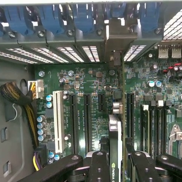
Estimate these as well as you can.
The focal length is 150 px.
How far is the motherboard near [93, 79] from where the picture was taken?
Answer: About 21.5 cm
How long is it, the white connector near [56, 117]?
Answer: About 8.7 cm
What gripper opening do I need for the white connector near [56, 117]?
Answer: About 1.4 cm
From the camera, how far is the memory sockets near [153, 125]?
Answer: About 21.8 cm
